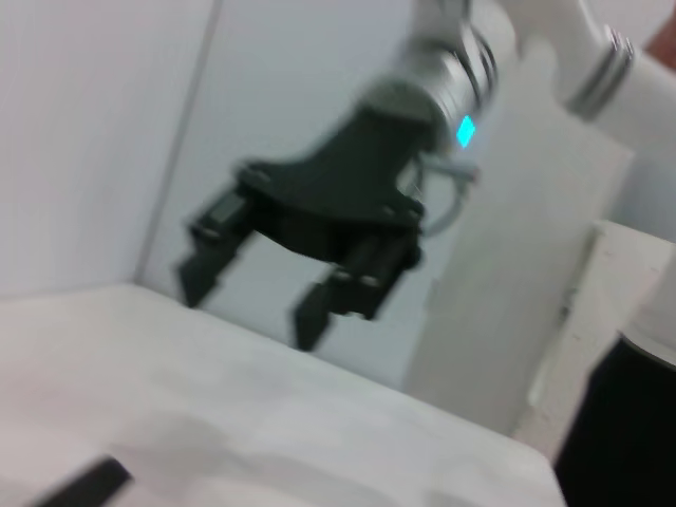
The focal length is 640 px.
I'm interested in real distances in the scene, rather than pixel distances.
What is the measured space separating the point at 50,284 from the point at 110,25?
28.6 centimetres

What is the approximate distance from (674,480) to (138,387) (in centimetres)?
70.0

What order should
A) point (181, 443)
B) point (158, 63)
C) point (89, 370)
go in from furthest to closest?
point (158, 63) > point (89, 370) > point (181, 443)

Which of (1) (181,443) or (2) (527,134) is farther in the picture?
(2) (527,134)

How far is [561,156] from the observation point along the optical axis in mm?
1669

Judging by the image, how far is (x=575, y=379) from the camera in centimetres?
169.6

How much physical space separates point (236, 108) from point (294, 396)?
400 millimetres

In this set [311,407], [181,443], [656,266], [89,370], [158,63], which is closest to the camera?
[181,443]

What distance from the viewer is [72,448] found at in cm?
43.7

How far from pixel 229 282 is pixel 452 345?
1.030m

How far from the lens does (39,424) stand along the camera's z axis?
45.3cm

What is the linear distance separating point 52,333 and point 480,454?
463 millimetres

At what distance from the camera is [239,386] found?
0.658m

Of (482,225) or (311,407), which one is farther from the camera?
(482,225)

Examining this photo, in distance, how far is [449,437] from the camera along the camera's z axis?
73.1cm

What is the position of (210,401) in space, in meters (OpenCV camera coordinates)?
(-0.111, 0.134, 0.593)

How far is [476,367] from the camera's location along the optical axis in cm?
178.4

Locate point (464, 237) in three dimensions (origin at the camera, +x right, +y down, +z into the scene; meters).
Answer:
(0.352, -0.052, 1.711)

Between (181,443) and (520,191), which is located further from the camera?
(520,191)

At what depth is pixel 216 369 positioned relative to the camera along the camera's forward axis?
68.2cm

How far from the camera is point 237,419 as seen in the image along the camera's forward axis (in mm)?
577

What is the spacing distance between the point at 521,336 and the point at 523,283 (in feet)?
0.489

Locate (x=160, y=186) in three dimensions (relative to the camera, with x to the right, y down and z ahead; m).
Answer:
(-0.234, -0.096, 0.879)
